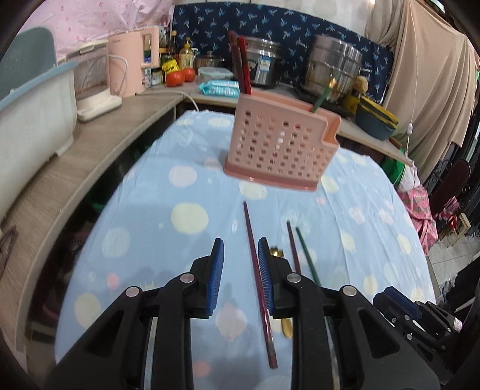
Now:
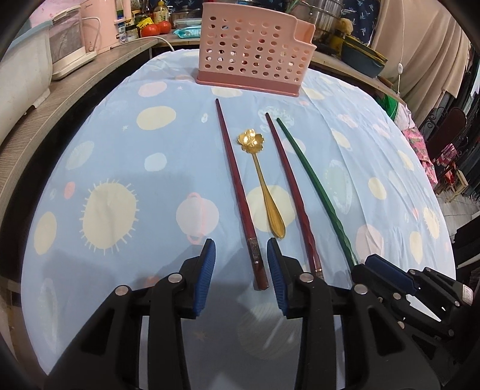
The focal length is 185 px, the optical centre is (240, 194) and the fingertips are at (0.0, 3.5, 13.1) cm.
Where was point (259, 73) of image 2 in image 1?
[284, 172]
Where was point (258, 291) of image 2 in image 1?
[270, 368]
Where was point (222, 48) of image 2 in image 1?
[253, 146]
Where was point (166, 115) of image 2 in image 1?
[199, 218]
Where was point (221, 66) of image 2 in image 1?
[250, 162]
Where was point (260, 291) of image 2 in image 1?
[271, 369]
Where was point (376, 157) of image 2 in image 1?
[375, 252]
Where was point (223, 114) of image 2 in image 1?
[250, 221]
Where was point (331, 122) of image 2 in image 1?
[341, 222]
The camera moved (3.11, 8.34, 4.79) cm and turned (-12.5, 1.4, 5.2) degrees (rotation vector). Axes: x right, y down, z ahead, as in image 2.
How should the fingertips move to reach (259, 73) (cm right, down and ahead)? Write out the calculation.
Same point in image 1: (284, 172)
Lens distortion: too large to triangulate
Depth ≈ 25.1 cm
Right of the camera ≈ 3.0 cm
Down from the camera ≈ -19.5 cm
From the fingertips = (right, down, depth) - fingertips = (3.0, -19.5, 25.1) - (0.0, 3.5, 13.1) = (3.0, -23.0, 12.0) cm
Between the fingers? no
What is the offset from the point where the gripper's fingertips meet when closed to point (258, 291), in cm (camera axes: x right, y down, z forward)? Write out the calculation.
Same point in image 1: (270, 368)
Lens distortion: too large to triangulate
Depth ≈ 12.0 cm
Right of the camera ≈ 1.3 cm
Down from the camera ≈ 7.0 cm
From the fingertips = (right, down, depth) - fingertips = (1.3, 7.0, 12.0) - (0.0, 3.5, 13.1) = (1.3, 3.5, -1.1) cm
Between the fingers? no
